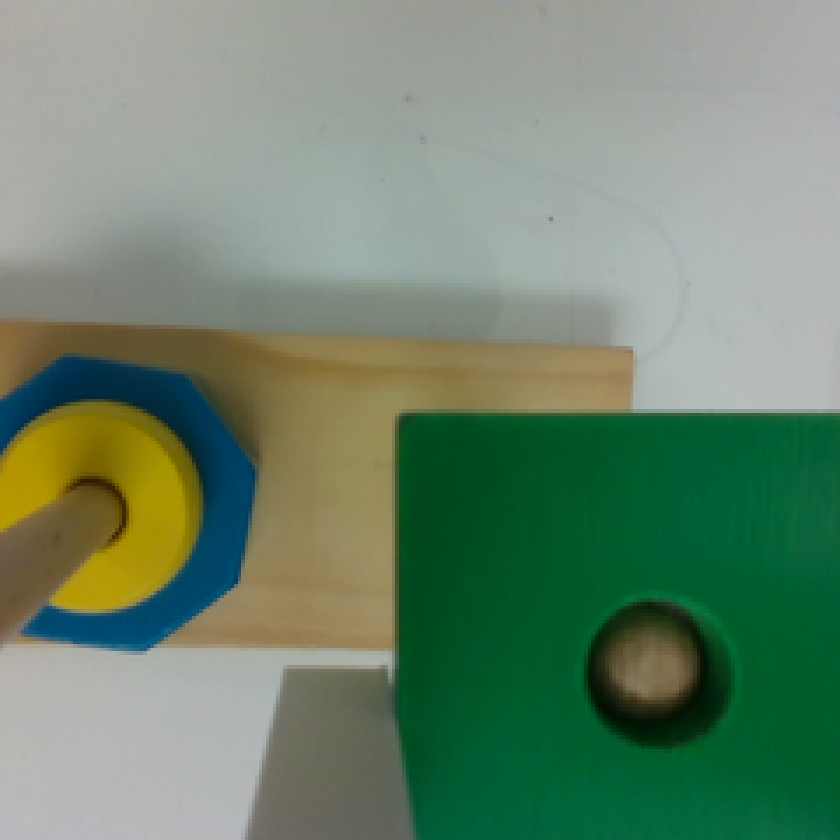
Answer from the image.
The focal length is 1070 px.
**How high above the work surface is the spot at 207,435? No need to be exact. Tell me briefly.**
Its height is 48 mm.

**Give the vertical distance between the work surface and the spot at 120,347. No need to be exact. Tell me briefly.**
Its height is 17 mm.

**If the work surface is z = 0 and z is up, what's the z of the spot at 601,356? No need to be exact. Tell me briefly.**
It's 20 mm up.

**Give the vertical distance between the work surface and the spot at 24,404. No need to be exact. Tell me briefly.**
Its height is 51 mm.

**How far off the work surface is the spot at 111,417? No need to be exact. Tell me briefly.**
It's 66 mm up.

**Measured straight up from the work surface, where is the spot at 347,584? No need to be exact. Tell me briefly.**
Its height is 20 mm.

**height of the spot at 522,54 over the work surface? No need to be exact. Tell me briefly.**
Its height is 0 mm.

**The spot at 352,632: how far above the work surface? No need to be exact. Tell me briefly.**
It's 20 mm up.

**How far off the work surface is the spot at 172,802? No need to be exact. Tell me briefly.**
Its height is 0 mm.

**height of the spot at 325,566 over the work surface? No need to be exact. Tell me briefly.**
It's 20 mm up.

